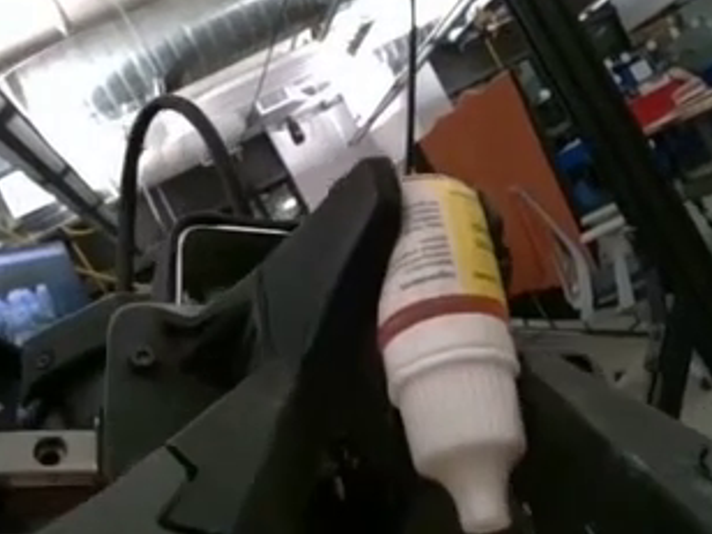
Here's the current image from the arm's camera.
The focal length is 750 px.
How far back from the lens is pixel (x=597, y=486) (mm)? Format: JSON
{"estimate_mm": 79}
What is the distance between the camera and pixel (x=260, y=232) (mm)? Format: JSON
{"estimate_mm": 228}
I'd like the distance from the camera to pixel (x=297, y=93). Give it in mm. Format: JSON
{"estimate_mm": 4728}
Along the viewing direction, how far away is the yellow label near (x=477, y=253) (mm)? Format: JSON
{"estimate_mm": 102}
Which is nearer to the camera, would you say: pixel (x=671, y=128) or pixel (x=276, y=408)? Format: JSON
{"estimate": "pixel (x=276, y=408)"}
does pixel (x=82, y=49) exceed 1600 mm in distance from the camera
Format: JSON
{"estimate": true}
I'd like the distance from the camera to pixel (x=234, y=294). Give it in mm. Format: JSON
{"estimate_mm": 141}
Distance between the yellow label near (x=477, y=253) and pixel (x=82, y=49) please
Give it in mm. Format: JSON
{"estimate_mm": 3952}
